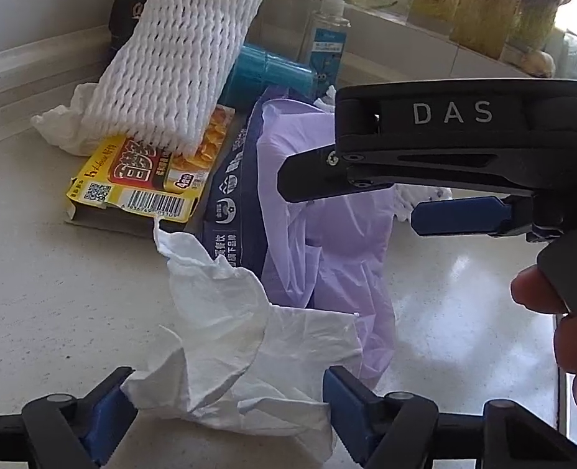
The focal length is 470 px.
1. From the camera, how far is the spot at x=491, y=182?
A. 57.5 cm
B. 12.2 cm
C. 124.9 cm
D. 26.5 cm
B. 12.2 cm
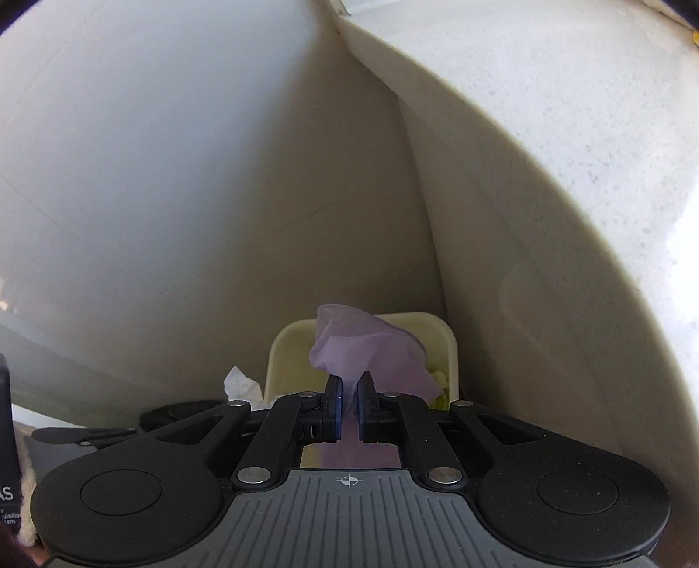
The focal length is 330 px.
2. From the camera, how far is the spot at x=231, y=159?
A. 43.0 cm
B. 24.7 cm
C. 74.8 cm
B. 24.7 cm
